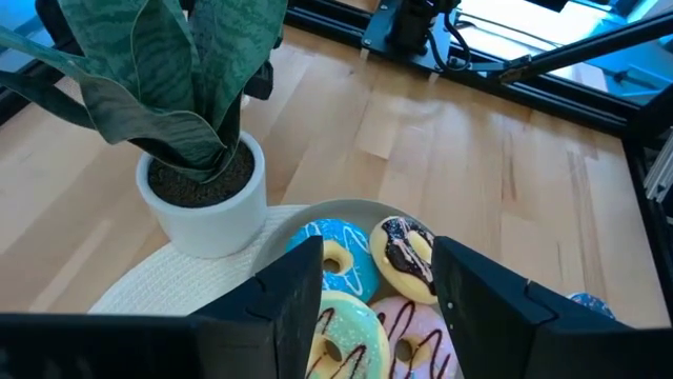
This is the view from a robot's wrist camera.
Does the camera see pixel (114, 217) from a shorter distance than pixel (416, 115)? True or false? True
Give the depth of pixel (362, 148) relative to the camera. (Unit: cm) Round it. Digits only. 41
How far is pixel (612, 208) away from pixel (114, 217) in cm? Round it. Digits only. 56
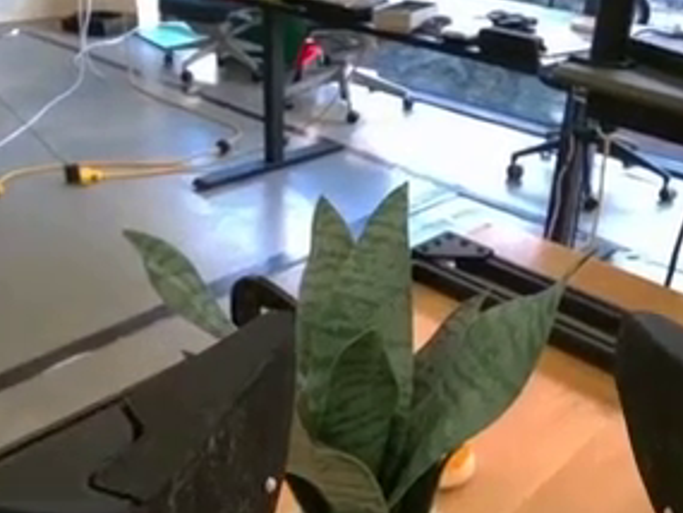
Does the camera see pixel (22, 243) from a shorter distance than pixel (204, 154)? True or false? True
Give the depth of pixel (425, 425) relative to the camera. (Unit: cm) Round it. Digits only. 35
How far is pixel (204, 154) away from pixel (82, 154) in cm? Round it. Digits only. 56
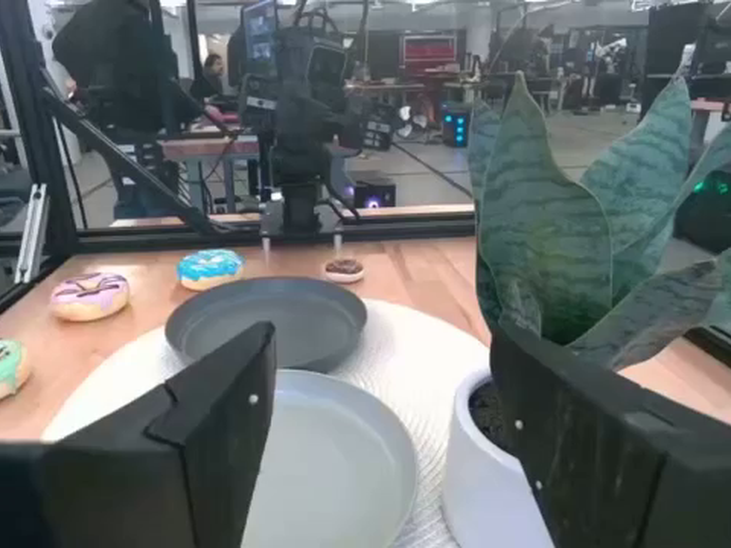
Does the camera see pixel (474, 347) from a shorter distance than pixel (212, 414)? True or false? False
Give the depth of pixel (323, 235) relative to the camera. (Unit: cm) Round it. Digits only. 74
How far is pixel (323, 235) away from pixel (719, 63) in cm? Round it. Digits only. 361
